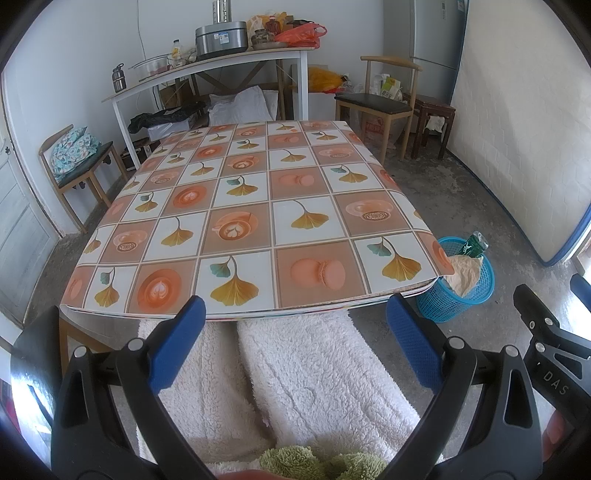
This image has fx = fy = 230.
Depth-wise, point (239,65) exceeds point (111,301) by 151 centimeters.
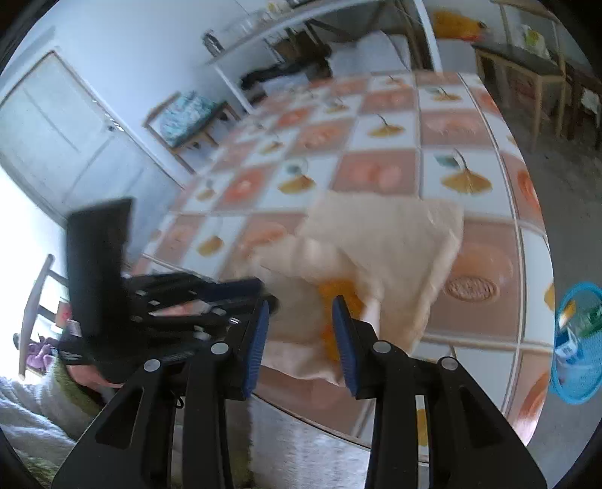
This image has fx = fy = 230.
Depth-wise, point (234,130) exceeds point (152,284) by 36 centimeters.
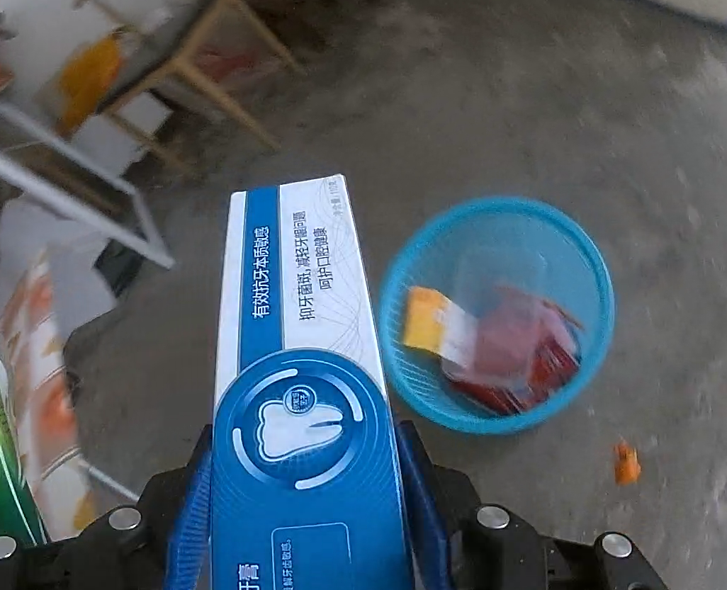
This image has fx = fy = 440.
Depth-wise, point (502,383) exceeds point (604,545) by 40 centimeters.
